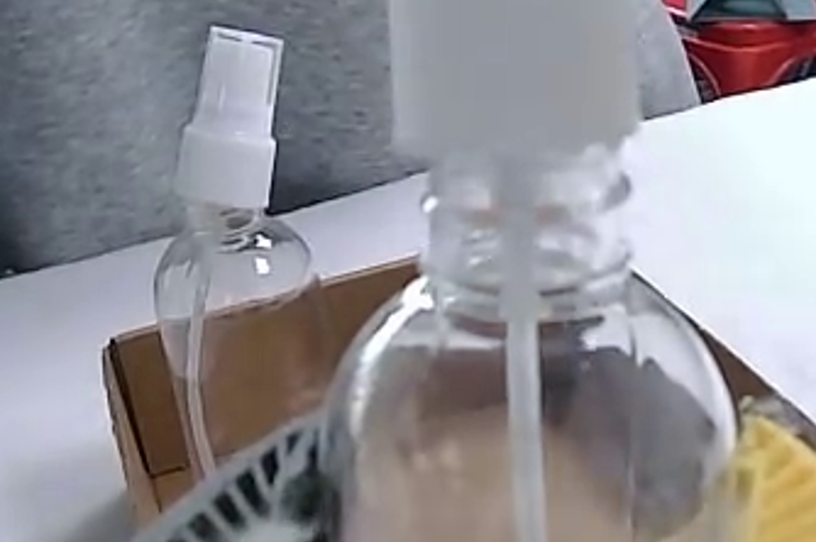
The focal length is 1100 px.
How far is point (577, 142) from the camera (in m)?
0.10
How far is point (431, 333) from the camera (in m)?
0.11
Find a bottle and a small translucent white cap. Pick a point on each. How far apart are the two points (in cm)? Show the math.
Bottle: at (531, 416), depth ≈ 10.3 cm
Small translucent white cap: at (228, 140), depth ≈ 27.7 cm
Difference in the image plane ≈ 7.8 cm
Depth difference = 27.7 - 10.3 = 17.4 cm
Straight-line distance = sqrt(difference in the image plane^2 + depth difference^2) = sqrt(7.8^2 + 17.4^2) = 19.1 cm
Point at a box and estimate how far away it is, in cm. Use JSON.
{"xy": [145, 426], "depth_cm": 37.2}
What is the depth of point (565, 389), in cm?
10.3
